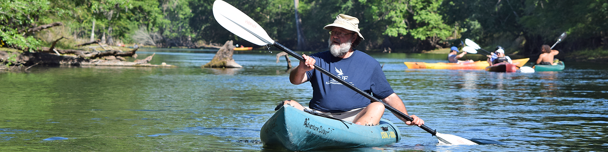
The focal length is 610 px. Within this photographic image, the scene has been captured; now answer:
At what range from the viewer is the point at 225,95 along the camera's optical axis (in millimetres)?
13680

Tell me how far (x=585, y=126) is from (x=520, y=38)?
163ft

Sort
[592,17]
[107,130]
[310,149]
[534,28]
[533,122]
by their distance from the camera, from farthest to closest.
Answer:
1. [534,28]
2. [592,17]
3. [533,122]
4. [107,130]
5. [310,149]

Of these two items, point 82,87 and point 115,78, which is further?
point 115,78

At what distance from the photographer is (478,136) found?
7902 mm

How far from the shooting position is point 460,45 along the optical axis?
2406 inches

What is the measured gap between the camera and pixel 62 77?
61.1ft

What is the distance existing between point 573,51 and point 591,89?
2959 cm

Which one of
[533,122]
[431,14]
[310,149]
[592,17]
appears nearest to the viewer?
[310,149]

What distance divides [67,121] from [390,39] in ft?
228

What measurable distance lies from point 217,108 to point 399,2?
5574 centimetres

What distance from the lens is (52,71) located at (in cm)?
2142

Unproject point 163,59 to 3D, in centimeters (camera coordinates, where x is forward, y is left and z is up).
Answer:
(3956, 911, 105)

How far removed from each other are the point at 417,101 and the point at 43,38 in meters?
21.4

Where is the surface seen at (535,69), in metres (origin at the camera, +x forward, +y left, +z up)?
(26.81, -10.23, 0.29)

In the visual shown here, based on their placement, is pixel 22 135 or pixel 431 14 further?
pixel 431 14

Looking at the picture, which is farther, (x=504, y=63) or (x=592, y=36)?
(x=592, y=36)

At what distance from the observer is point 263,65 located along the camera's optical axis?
32.0 meters

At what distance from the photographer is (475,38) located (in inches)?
2206

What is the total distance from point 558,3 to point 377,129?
36.7 meters

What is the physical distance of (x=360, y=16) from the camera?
3059 inches

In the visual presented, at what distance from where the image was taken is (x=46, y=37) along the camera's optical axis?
1139 inches

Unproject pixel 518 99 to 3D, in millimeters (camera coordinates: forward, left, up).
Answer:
(13414, -4722, -524)
